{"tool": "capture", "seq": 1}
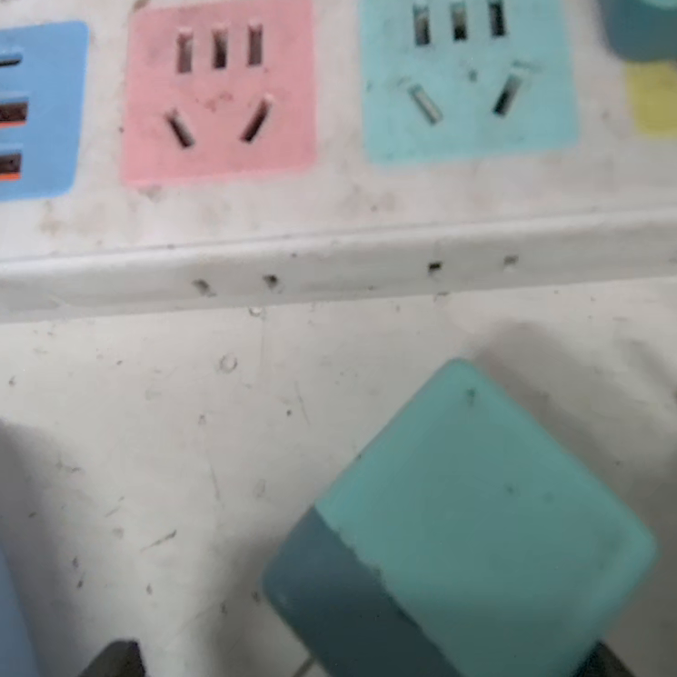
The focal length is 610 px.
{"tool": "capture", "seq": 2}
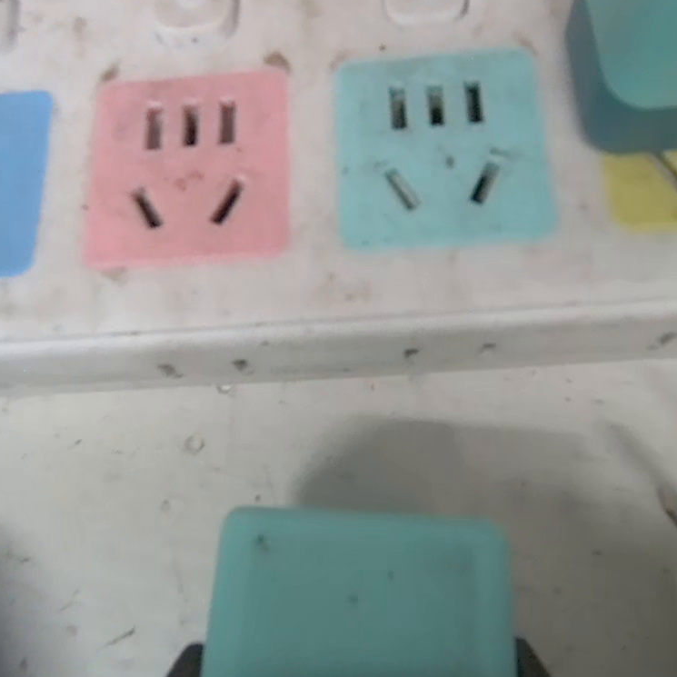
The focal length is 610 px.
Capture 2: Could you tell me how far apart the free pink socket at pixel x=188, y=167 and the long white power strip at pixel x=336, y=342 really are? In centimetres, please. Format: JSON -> {"result_cm": 3.7}
